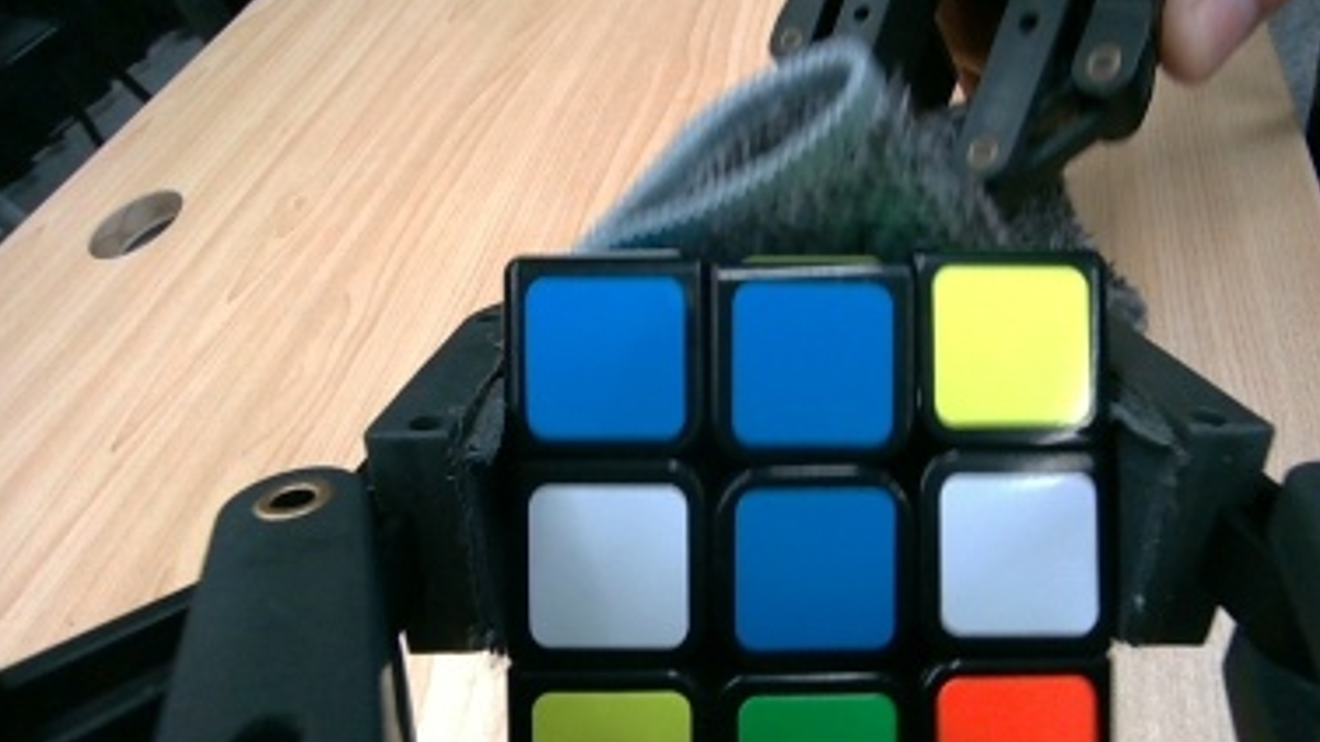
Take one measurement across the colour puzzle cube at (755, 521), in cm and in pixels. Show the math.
Actual size: about 6.2 cm
Endpoints: (509, 521), (1111, 521)
Size in the image = 1111 - 509 = 602 px
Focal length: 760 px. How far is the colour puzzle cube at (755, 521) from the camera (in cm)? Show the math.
Distance from the camera = focal length * actual size / size in the image = 760 * 6.2 / 602 = 7.8 cm
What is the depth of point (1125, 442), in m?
0.08
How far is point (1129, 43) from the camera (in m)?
0.12
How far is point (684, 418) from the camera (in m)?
0.08
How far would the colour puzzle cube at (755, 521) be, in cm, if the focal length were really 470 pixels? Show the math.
Distance from the camera = focal length * actual size / size in the image = 470 * 6.2 / 602 = 4.8 cm
